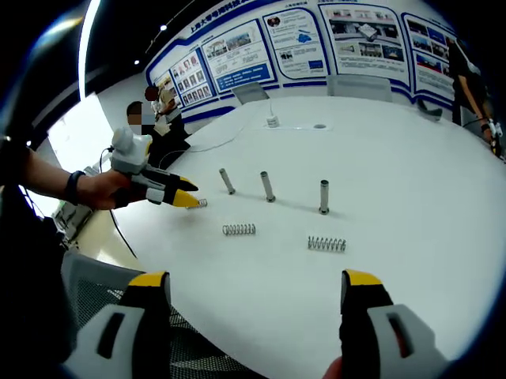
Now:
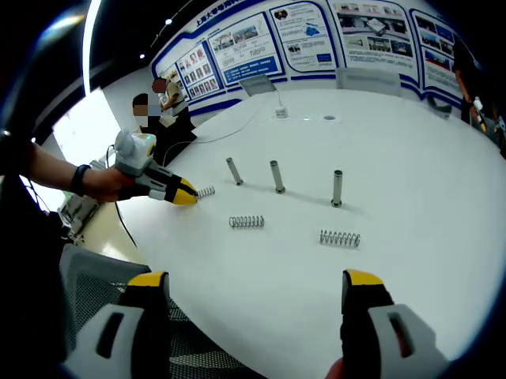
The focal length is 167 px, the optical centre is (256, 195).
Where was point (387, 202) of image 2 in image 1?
[373, 208]
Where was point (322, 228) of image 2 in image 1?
[310, 234]
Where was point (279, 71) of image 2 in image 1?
[271, 78]
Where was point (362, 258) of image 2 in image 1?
[349, 261]
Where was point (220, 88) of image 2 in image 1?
[213, 96]
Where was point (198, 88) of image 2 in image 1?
[192, 95]
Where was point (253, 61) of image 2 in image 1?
[246, 68]
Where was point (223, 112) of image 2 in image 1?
[216, 120]
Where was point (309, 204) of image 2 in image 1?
[298, 211]
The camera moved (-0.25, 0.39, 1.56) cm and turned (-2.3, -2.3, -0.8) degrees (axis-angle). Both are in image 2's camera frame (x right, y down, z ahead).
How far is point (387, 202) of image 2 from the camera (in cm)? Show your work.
In image 1: (373, 208)
Lens distortion: too large to triangulate
Estimated depth: about 19.4 cm
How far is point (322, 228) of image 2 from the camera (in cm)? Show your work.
In image 1: (310, 234)
Lens distortion: too large to triangulate
Estimated depth: about 20.4 cm
